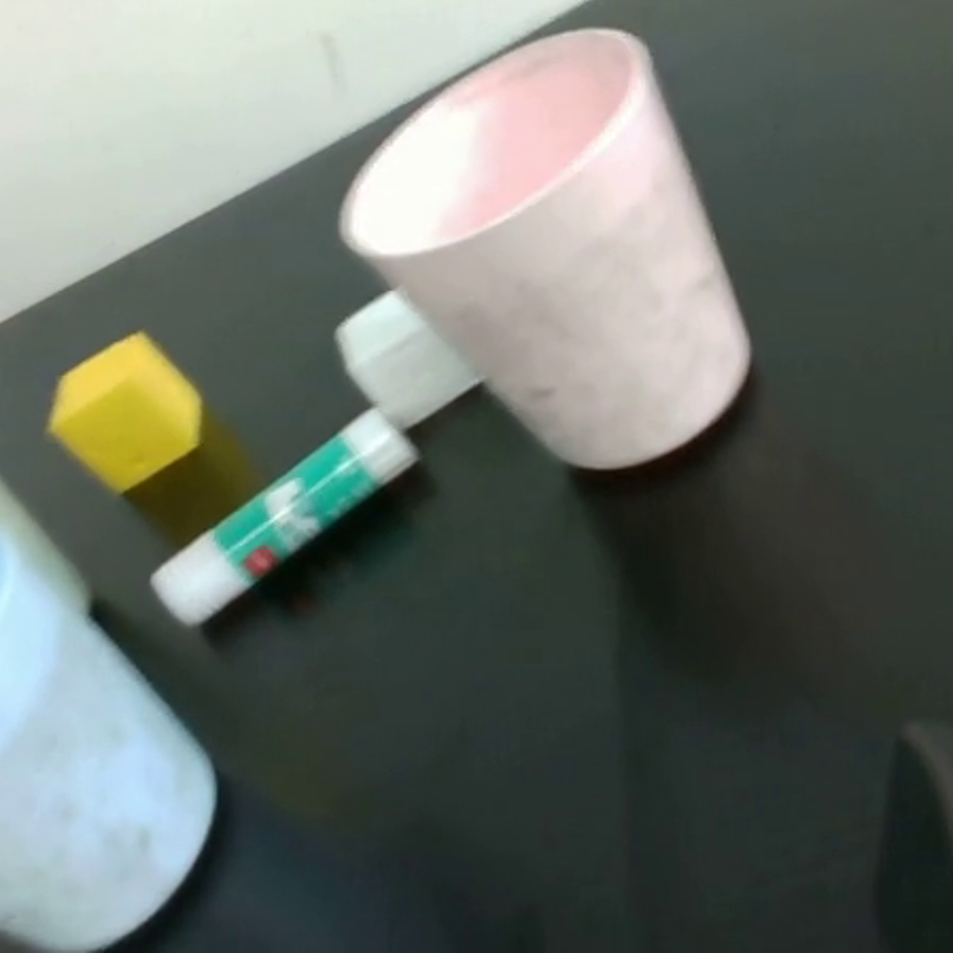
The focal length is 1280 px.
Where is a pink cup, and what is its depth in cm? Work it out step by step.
Location: (550, 253)
Endpoints: (467, 361), (682, 153)
Size in the image = √((682 − 467)² + (361 − 153)²) = 299 px
Physical size ≈ 6.0 cm
Depth = focal length × physical size / size in the image = 1280 × 6.0 / 299 = 25.7 cm
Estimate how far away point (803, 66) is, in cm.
35.2
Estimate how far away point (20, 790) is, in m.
0.238
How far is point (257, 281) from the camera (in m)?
0.490
